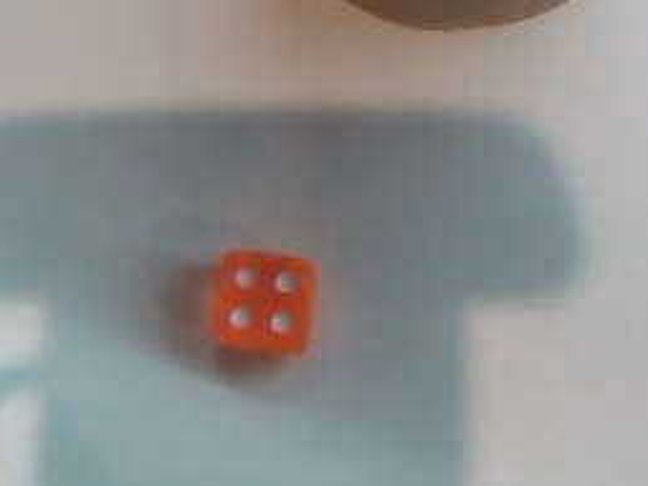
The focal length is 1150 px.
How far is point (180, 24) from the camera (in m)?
0.15
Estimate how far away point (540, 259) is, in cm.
14.7
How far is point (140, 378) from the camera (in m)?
0.15
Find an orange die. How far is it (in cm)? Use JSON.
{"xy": [264, 287], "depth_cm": 13.7}
